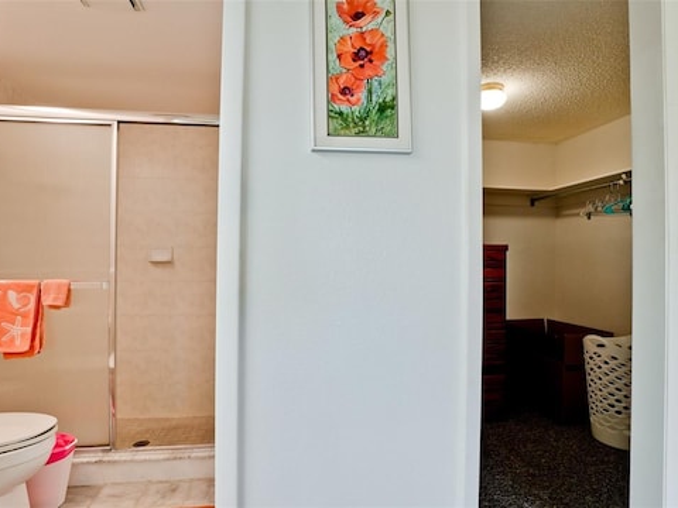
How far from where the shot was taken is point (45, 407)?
8.00 ft

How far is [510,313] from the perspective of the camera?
3.46 m

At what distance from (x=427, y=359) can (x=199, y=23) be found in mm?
1757

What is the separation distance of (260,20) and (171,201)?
5.59 feet

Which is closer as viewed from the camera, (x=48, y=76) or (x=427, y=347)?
(x=427, y=347)

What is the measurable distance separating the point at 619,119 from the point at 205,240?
9.23 feet

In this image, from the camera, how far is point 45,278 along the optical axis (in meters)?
2.40

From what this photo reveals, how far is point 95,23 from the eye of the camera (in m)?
1.94

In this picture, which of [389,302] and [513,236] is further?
[513,236]

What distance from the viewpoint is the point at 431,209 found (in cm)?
119

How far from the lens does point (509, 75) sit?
225 centimetres

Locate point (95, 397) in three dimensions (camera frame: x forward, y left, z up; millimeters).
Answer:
(2443, 1357, -801)

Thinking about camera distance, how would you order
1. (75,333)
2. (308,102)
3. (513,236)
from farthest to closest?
1. (513,236)
2. (75,333)
3. (308,102)

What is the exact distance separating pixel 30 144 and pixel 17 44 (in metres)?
0.51

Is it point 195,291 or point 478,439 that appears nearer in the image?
point 478,439

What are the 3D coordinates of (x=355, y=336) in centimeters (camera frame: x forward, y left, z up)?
(118, -5, -23)

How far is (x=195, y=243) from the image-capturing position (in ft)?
8.73

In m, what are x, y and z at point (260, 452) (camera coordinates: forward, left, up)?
(1.15, 0.21, -0.53)

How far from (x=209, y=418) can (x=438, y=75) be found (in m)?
2.29

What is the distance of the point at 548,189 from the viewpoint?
3.34 meters

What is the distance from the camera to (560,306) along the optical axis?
135 inches

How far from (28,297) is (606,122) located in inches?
140

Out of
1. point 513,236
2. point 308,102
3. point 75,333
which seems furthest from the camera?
point 513,236
